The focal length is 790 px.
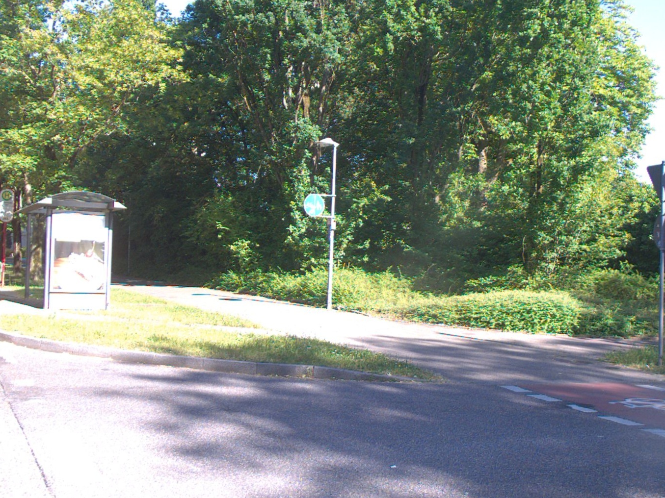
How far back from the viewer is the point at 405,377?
1055 centimetres

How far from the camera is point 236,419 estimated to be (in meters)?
7.33

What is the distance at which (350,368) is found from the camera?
10.7 m

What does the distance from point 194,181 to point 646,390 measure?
27927mm

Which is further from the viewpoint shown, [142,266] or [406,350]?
[142,266]

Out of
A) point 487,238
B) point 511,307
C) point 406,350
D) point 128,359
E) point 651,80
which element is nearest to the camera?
point 128,359

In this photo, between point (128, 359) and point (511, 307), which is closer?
point (128, 359)

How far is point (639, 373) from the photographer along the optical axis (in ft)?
39.9

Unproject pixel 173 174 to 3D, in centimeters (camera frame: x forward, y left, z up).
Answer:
(3704, 742, 332)

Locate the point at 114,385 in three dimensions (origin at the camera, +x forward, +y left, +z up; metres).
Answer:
(9.07, 2.51, -1.49)

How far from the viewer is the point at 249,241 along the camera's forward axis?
2980 centimetres

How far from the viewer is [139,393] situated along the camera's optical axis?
8.57m

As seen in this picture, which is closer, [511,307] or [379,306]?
[511,307]

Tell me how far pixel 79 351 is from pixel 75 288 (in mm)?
7405

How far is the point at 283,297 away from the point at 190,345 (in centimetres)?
1333

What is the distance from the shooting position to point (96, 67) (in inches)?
904

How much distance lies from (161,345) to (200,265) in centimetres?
2522

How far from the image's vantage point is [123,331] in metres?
13.2

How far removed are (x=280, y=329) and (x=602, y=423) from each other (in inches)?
372

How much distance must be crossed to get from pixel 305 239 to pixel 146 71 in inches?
287

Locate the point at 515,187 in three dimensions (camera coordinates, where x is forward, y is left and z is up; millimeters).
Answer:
(21341, -4908, 1574)

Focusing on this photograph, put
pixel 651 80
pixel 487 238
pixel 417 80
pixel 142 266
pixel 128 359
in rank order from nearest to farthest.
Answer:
pixel 128 359 → pixel 417 80 → pixel 487 238 → pixel 651 80 → pixel 142 266

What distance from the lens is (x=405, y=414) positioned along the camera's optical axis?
7.84 m
